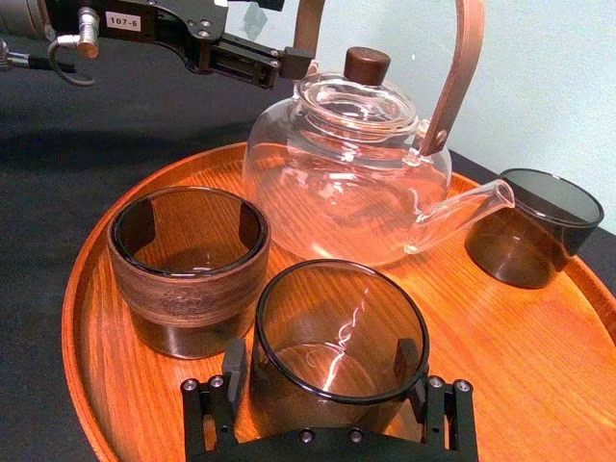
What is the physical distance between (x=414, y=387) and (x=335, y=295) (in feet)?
0.176

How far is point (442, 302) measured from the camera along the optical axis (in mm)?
243

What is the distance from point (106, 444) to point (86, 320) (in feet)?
0.246

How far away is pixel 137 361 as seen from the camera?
0.595 ft

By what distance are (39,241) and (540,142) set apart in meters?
0.445

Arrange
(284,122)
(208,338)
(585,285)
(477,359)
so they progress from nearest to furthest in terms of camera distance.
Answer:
1. (208,338)
2. (477,359)
3. (284,122)
4. (585,285)

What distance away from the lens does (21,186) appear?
0.917 feet

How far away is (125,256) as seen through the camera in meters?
0.154

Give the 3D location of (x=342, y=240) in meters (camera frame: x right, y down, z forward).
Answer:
(0.019, 0.002, 0.231)

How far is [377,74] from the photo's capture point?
22.5cm

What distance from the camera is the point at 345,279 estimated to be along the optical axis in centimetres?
17.9

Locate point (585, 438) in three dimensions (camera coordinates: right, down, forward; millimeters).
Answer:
(134, 98, 183)

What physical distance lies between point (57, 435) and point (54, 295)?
82mm

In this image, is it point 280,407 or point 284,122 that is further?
point 284,122

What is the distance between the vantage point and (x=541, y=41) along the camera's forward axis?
35.8cm

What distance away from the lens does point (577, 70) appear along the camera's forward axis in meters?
0.344

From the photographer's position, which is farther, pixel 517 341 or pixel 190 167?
pixel 190 167

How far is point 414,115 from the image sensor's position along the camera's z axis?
8.80 inches

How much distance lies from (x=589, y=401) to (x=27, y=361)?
0.284 meters

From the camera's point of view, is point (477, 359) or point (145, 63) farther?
point (145, 63)

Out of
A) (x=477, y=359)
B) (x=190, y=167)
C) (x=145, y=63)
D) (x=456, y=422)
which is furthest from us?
(x=145, y=63)

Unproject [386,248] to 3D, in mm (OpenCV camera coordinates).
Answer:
(47, 7, 235)

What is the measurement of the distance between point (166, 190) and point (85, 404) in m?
0.103
